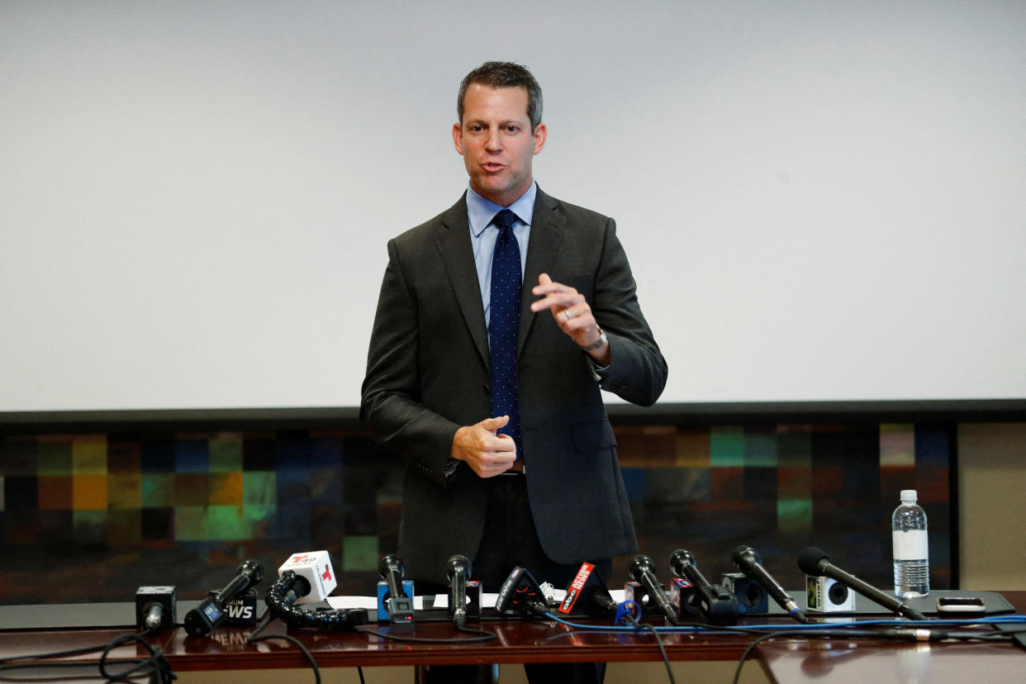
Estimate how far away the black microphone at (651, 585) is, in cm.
443.3
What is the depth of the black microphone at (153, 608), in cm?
441.4
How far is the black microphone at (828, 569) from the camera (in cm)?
442.3
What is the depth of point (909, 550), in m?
4.66
